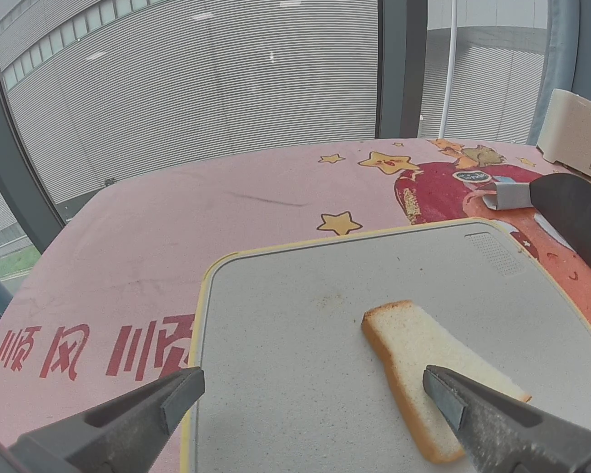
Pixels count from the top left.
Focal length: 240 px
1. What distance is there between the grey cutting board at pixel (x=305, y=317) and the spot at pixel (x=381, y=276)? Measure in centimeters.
approx 5.7 centimeters
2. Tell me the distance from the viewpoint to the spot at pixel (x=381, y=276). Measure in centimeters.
It's 14.8 centimeters away.
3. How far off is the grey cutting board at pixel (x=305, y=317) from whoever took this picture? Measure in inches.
Estimated at 5.1 inches.
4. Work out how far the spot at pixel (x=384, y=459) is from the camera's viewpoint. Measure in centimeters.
I'd say 6.7 centimeters.
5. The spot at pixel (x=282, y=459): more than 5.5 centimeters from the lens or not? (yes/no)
Yes
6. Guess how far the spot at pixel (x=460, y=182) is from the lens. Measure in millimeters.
Around 264 millimeters.
